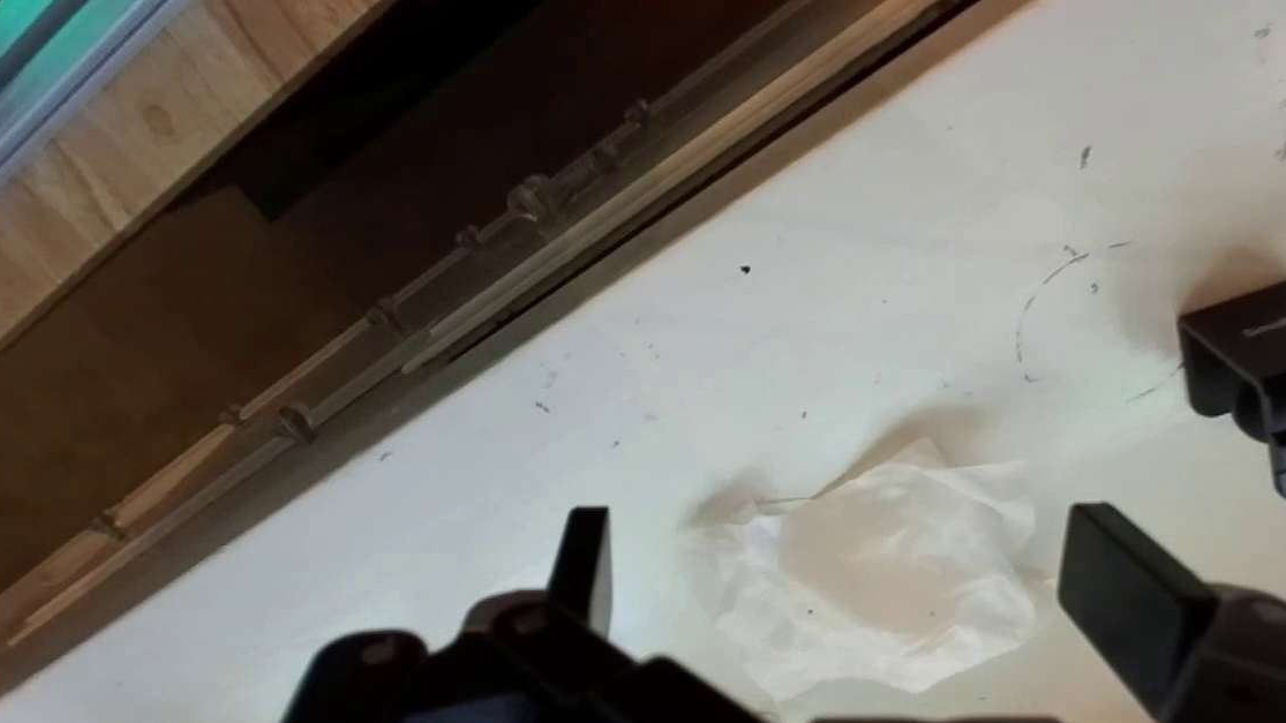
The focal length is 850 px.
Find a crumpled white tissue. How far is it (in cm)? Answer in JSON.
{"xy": [887, 566], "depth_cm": 38.7}
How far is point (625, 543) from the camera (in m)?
0.429
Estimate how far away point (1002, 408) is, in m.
0.380
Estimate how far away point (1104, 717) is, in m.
0.479
